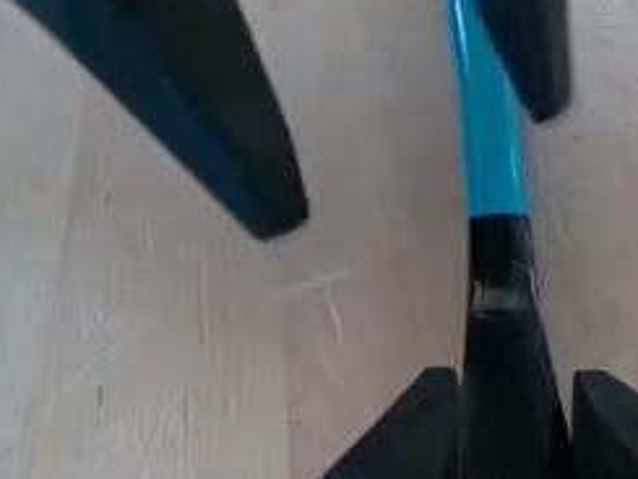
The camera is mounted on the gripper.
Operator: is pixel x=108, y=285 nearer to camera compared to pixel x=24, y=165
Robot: Yep
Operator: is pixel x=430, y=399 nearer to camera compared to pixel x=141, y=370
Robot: Yep
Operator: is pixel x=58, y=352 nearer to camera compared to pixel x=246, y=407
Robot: Nope
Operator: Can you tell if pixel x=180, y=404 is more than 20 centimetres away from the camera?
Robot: Nope
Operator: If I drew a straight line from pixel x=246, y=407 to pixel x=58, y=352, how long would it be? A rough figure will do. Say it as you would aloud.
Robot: Three centimetres
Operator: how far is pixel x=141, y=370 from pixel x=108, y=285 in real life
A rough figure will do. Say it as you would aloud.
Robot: Two centimetres
